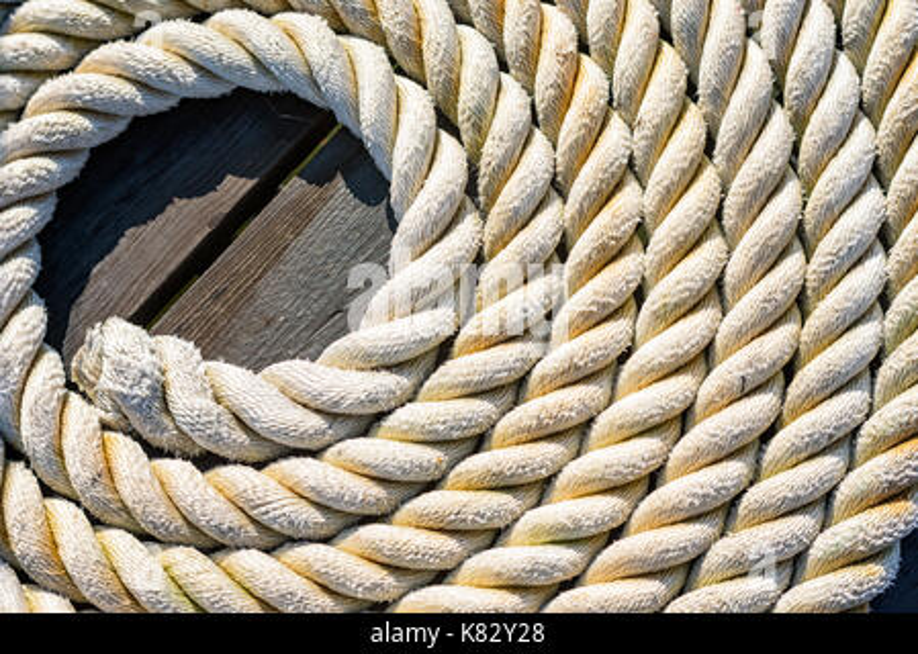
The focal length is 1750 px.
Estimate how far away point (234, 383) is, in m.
0.77
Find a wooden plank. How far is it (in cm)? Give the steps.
Position in the image: (166, 205)
Opposite edges: (48, 303), (295, 99)
Span in the image = √((295 - 48)² + (303 - 99)²) = 320 px
True span ≈ 15.0 cm
Depth = focal length × true span / span in the image = 1750 × 15.0 / 320 = 82.0 cm
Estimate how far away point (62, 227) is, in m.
0.82
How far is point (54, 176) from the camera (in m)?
0.80
